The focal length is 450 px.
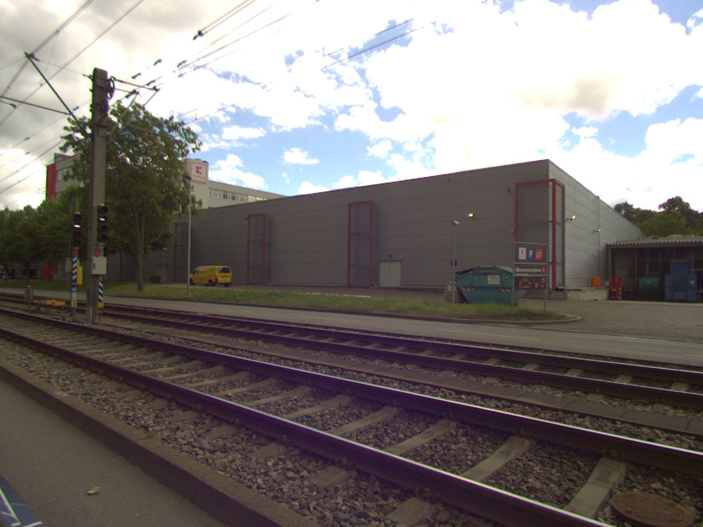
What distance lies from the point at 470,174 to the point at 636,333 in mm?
22927

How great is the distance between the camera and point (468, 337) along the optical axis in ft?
38.3

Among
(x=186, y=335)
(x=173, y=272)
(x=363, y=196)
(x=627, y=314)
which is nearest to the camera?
(x=186, y=335)

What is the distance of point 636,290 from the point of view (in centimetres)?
4909

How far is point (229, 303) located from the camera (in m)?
27.0

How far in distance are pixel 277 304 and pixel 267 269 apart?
2542cm

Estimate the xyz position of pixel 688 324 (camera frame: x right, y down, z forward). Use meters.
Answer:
(11.83, 2.09, 15.85)

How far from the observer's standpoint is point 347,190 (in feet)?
140

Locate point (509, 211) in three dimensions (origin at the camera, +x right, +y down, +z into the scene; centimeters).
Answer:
(1155, -368, 3304)

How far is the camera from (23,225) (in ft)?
225

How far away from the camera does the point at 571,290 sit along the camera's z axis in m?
31.0

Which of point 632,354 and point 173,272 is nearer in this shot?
point 632,354

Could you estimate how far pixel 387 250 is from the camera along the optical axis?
3946cm

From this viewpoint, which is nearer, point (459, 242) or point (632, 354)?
point (632, 354)

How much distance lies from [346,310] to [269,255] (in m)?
30.0

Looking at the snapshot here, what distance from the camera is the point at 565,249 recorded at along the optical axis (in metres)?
32.5

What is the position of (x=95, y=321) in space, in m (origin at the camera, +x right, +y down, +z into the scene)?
(-7.58, 1.68, 13.59)

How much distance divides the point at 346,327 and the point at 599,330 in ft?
27.0

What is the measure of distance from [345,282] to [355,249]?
3348 millimetres

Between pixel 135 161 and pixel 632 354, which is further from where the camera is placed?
pixel 135 161

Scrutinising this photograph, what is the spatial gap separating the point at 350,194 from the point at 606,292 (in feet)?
81.4

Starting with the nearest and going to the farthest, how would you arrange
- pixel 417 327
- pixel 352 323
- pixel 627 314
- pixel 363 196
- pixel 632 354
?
1. pixel 632 354
2. pixel 417 327
3. pixel 352 323
4. pixel 627 314
5. pixel 363 196

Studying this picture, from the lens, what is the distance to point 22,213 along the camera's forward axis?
75.6 metres
